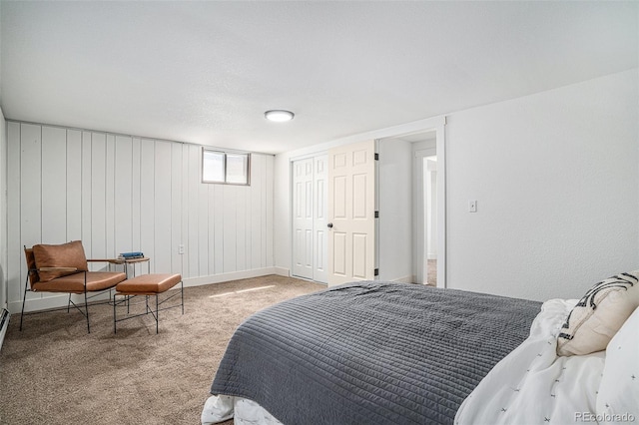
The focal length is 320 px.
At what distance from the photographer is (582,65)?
2406mm

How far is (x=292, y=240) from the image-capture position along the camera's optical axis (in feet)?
19.0

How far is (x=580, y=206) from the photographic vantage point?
272cm

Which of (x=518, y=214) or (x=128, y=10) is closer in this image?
(x=128, y=10)

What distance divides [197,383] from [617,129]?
3.67 metres

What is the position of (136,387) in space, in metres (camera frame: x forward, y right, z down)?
(2.11, -1.20, 1.14)

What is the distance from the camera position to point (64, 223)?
399 cm

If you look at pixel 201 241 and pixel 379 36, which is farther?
pixel 201 241

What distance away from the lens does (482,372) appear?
106 cm

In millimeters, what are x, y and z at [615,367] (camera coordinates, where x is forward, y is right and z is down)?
(835, 764, 401)

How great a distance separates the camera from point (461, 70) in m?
2.49

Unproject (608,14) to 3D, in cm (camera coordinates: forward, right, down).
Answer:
(179, 160, -110)

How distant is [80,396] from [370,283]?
2.01 metres

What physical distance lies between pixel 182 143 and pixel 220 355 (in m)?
3.49

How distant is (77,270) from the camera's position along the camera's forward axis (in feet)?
11.2

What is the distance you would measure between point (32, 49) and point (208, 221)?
3.33 m

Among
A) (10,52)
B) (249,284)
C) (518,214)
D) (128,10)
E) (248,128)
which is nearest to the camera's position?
(128,10)

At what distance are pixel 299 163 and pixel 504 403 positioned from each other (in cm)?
507

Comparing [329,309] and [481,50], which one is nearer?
[329,309]

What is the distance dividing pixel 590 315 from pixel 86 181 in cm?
501

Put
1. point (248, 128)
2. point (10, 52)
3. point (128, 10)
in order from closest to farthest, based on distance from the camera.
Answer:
point (128, 10), point (10, 52), point (248, 128)

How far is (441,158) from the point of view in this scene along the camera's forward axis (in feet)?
11.9

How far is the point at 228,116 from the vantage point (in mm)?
3629
